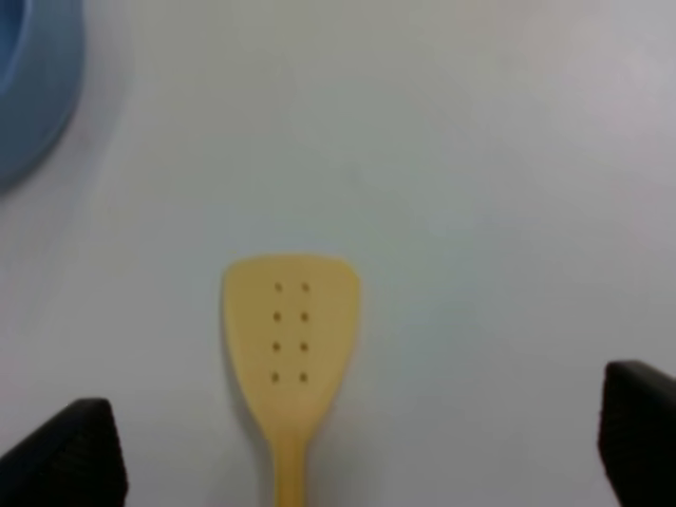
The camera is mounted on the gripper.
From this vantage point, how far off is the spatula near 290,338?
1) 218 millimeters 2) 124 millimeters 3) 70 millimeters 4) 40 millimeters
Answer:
1)
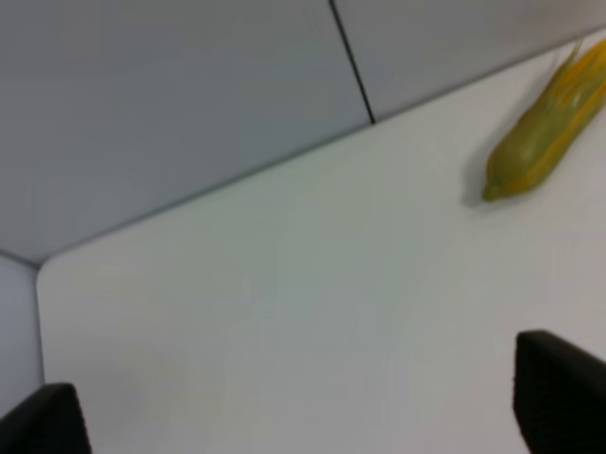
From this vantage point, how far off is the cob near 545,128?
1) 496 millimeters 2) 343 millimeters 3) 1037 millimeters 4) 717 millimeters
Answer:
1)
